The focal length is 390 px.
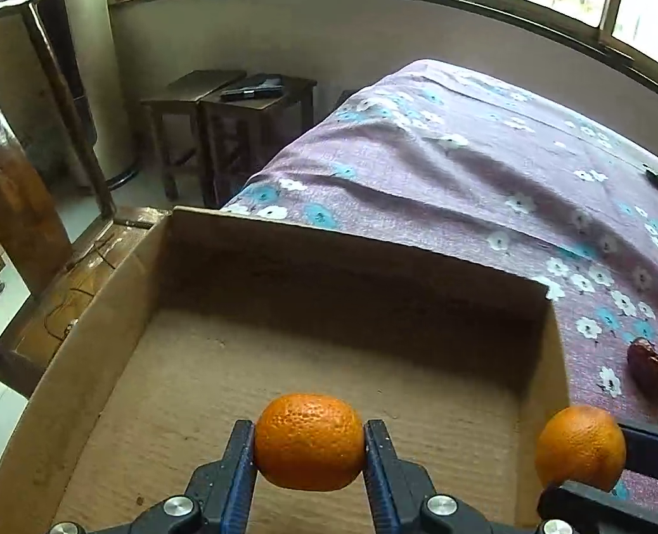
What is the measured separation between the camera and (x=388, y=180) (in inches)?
12.12

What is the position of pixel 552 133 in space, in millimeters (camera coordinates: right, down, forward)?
(318, -204, 473)

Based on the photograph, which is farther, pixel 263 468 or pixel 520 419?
pixel 520 419

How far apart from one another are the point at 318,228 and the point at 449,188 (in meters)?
0.167

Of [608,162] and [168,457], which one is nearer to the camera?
[168,457]

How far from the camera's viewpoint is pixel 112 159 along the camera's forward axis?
1.596 metres

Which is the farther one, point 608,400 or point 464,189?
point 464,189

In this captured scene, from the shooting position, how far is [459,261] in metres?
0.191

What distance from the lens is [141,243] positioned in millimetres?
176

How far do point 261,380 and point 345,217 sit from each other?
5.55 inches

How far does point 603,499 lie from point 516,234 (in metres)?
0.233

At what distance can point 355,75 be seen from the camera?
1.306 meters

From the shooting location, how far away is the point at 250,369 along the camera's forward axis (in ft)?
0.568

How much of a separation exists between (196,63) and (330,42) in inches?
23.70

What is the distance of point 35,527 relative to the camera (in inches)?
3.90

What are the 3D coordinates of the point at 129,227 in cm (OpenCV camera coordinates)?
(-38.3, -8.8, 68.3)

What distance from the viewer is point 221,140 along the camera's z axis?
135.7 cm
